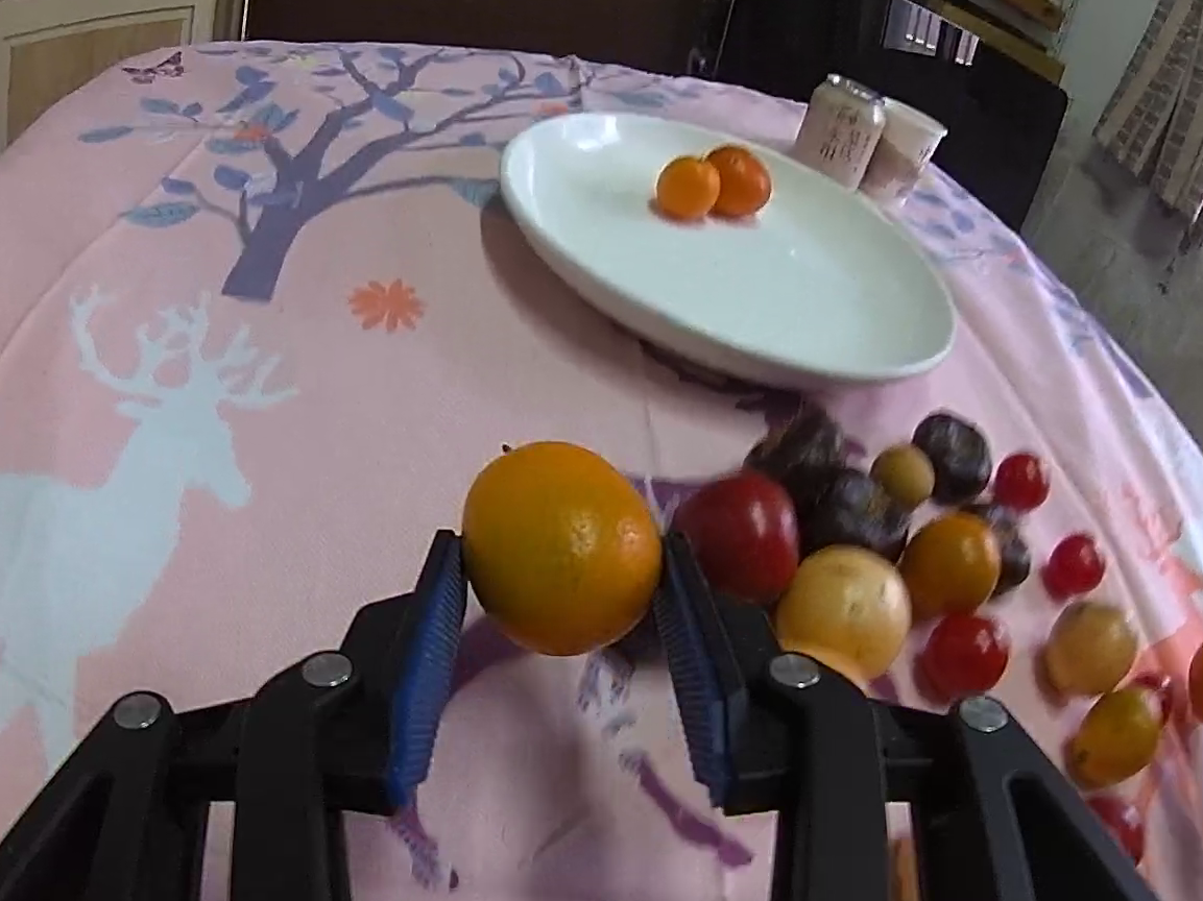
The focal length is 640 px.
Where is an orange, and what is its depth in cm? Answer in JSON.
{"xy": [558, 535], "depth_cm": 10.6}
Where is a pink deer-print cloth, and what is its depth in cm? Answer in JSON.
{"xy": [176, 398], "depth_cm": 19.7}
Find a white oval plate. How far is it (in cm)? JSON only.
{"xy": [814, 290], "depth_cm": 33.5}
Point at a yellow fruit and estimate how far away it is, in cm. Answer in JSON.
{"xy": [842, 610], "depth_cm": 16.0}
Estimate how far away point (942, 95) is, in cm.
109.9
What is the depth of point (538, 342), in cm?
26.0
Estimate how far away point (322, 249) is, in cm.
27.7
